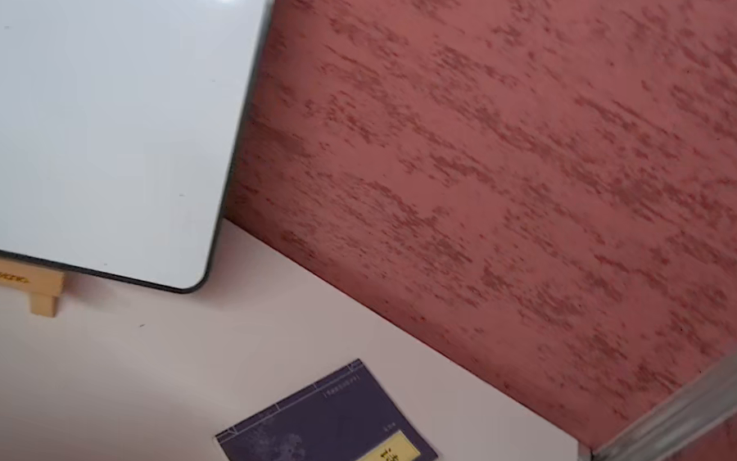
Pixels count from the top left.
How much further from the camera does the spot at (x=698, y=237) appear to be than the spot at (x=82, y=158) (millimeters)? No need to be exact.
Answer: 75 millimeters
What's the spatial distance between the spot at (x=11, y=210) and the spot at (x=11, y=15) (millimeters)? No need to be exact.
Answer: 141 millimeters
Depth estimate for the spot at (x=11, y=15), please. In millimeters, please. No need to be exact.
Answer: 421 millimeters
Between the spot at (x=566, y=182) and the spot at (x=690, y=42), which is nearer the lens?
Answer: the spot at (x=690, y=42)
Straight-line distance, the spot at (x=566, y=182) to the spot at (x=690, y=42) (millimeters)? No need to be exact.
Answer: 141 millimeters
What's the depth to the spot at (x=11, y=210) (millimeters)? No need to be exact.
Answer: 452 millimeters
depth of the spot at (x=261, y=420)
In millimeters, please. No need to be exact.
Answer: 499 millimeters
